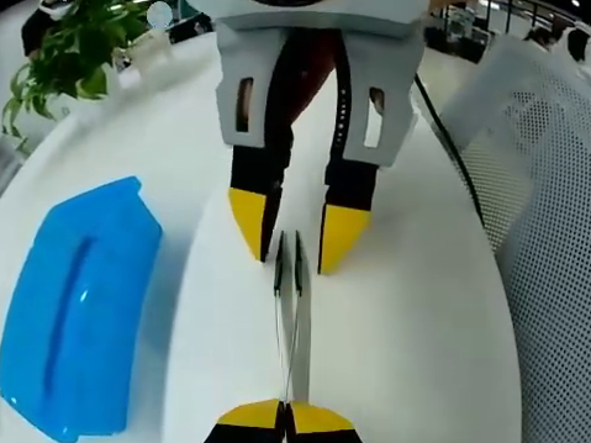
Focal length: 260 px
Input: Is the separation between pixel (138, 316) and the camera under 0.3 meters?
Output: Yes.
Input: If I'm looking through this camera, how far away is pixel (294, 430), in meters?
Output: Somewhere near 0.069 meters.
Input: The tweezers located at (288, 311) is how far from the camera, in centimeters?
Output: I'd say 13.7 centimeters.
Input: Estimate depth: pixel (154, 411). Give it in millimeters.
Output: Maybe 102 millimeters.
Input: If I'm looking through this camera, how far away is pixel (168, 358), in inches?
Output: The depth is 4.9 inches.
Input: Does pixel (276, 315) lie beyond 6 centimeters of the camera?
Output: Yes.
